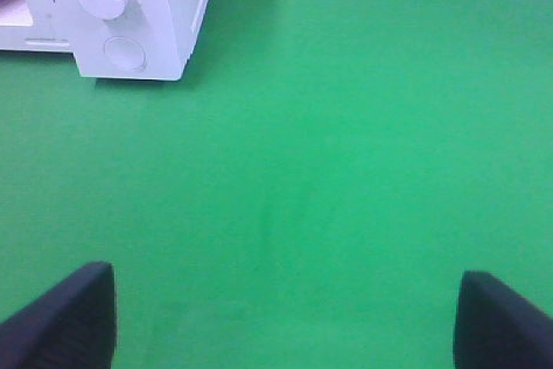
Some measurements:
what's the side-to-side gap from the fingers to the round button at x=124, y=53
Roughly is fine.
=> 13 cm left
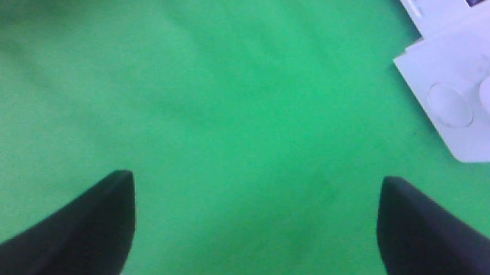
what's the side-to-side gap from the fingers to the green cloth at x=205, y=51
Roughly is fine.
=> 4 cm left
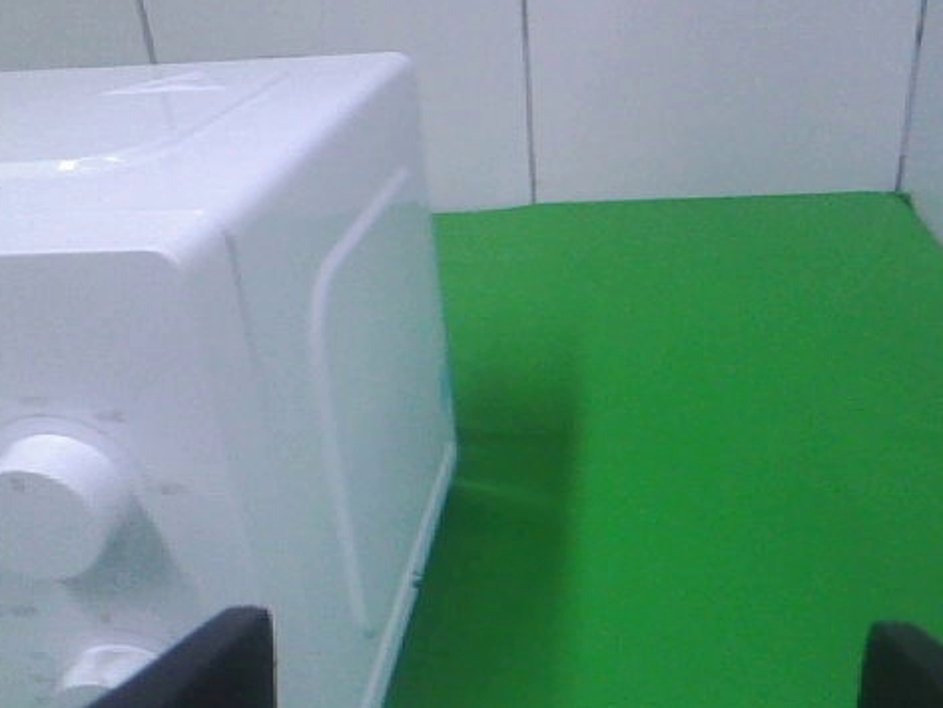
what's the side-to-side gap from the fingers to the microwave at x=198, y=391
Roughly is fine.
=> 10 cm left
